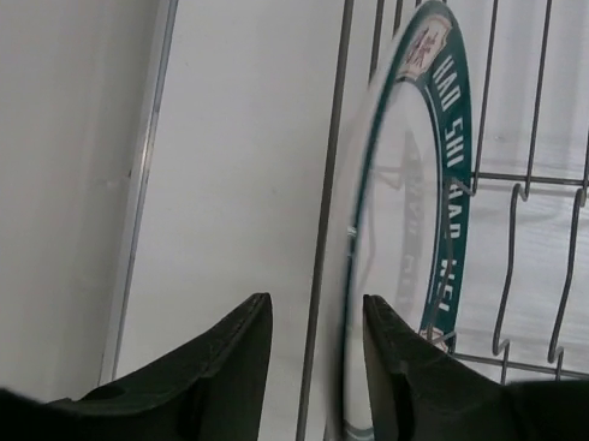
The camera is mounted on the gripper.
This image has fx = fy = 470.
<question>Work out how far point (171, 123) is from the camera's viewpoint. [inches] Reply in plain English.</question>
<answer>Seen from the camera, point (171, 123) lies at a depth of 14.4 in.</answer>
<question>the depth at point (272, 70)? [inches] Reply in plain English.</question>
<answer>Point (272, 70) is at a depth of 13.6 in.</answer>
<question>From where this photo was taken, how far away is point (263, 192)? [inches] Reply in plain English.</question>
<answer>Measured from the camera, point (263, 192) is 13.3 in away.</answer>
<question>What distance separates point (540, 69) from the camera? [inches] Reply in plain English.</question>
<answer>The camera's distance to point (540, 69) comes out to 11.3 in.</answer>
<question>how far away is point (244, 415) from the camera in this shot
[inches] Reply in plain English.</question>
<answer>Looking through the camera, point (244, 415) is about 4.4 in away.</answer>
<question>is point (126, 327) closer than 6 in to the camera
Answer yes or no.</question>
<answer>No.</answer>
